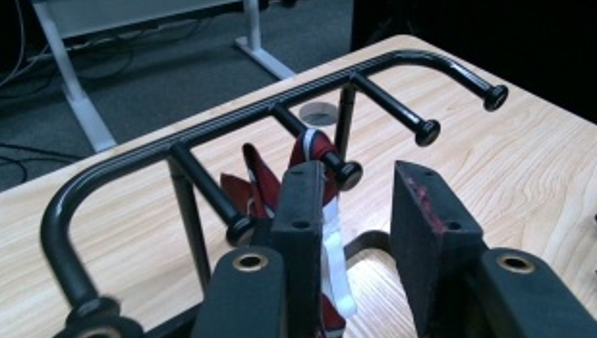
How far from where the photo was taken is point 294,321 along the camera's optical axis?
0.08m

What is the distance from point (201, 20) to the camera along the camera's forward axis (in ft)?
6.96

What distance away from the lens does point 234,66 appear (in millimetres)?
1807

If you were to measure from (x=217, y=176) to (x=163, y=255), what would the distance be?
0.10 metres

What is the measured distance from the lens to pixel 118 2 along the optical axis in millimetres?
1496

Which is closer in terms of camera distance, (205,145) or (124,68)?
(205,145)

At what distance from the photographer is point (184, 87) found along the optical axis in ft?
5.51

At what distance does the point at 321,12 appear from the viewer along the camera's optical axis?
2255mm

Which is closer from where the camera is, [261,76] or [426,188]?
[426,188]

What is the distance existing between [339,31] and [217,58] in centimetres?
64.1

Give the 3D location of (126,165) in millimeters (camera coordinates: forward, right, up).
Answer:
(150, -60, 1)

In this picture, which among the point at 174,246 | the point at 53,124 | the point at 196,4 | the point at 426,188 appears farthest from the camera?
the point at 196,4

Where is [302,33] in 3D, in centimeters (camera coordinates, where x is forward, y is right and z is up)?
(206.3, 2.1, 66.2)

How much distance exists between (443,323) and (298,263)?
0.099 ft

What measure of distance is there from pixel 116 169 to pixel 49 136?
154.7 cm

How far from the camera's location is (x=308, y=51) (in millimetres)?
1937

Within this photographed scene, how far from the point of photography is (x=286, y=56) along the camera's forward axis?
189.4 centimetres
